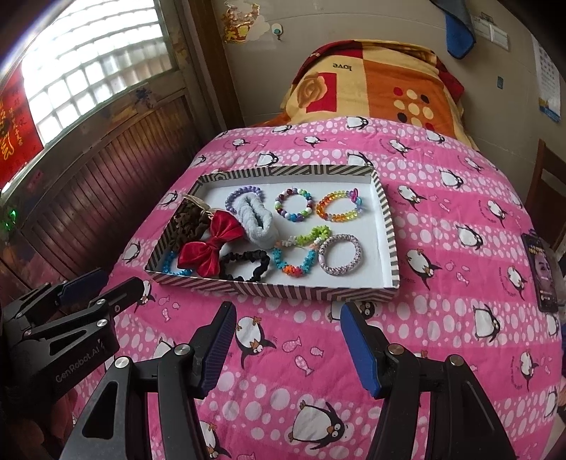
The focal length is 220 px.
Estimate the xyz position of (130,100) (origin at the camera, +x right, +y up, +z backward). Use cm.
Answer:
(-39.8, 38.8, -35.2)

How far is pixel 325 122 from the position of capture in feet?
1.492

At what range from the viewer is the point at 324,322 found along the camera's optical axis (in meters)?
0.226

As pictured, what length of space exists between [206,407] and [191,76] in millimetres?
861

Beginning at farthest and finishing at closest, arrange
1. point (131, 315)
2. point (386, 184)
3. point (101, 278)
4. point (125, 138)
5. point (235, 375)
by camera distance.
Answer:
point (125, 138) > point (386, 184) > point (131, 315) > point (235, 375) > point (101, 278)

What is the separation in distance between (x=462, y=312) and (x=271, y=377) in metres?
0.238

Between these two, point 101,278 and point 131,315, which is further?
point 131,315

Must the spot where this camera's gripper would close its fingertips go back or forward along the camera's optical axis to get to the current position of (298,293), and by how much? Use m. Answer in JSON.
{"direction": "forward", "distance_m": 0.101}

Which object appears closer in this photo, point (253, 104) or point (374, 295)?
point (374, 295)

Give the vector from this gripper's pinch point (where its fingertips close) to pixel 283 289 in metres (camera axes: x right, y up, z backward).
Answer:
(-0.003, -0.004, -0.097)

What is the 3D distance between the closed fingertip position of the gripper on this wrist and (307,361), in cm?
10.9

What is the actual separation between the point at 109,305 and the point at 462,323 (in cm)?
34.2

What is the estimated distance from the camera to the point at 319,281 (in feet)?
0.840

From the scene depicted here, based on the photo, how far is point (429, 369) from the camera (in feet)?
0.205

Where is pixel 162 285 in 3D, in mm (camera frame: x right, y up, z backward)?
(-187, -52, -293)

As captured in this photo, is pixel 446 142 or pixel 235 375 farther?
pixel 446 142

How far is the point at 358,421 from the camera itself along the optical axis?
0.505 feet

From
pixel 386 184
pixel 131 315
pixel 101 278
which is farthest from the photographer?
pixel 386 184

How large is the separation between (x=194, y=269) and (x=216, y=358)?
22.4 centimetres

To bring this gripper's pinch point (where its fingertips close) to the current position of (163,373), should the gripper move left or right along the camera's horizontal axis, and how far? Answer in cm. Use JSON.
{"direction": "left", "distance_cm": 4.4}

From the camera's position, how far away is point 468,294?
0.673 ft

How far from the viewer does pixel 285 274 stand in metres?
0.269

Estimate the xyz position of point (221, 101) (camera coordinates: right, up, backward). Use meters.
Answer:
(-0.241, 0.566, -0.660)

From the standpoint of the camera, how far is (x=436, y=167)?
1.105 ft

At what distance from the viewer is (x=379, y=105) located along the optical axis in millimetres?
427

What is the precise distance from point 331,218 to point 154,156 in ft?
1.765

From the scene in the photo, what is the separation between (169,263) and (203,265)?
0.082m
